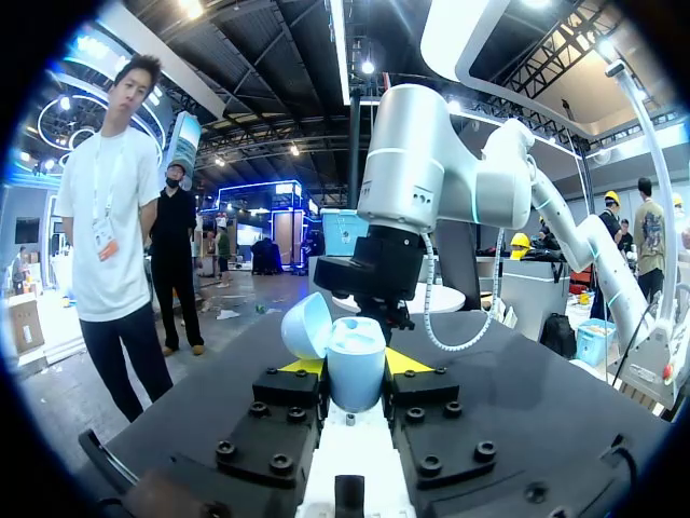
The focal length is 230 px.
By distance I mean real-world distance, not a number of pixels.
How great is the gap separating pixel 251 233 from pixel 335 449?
21.144ft

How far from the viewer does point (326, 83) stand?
327.6 cm

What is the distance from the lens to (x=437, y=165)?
0.223 metres

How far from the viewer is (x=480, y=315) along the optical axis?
0.604 metres

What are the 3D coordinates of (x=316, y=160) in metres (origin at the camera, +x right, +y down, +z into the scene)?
(-1.113, -2.966, 5.951)

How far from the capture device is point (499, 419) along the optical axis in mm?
181

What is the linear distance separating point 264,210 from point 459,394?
660.1 cm

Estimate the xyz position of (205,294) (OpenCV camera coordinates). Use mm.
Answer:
(-2719, 542, 3447)

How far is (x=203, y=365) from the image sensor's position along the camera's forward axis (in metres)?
0.297

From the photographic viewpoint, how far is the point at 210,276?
14.670ft

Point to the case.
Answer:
(355,351)

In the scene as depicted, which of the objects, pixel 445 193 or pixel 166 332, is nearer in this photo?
pixel 445 193

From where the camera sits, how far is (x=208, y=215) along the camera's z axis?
18.338 feet

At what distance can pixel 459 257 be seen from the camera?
1.055 meters

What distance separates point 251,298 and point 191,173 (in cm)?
226.6

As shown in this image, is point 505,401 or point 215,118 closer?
point 505,401

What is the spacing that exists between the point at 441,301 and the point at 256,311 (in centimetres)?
253.0

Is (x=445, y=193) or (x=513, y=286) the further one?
(x=513, y=286)
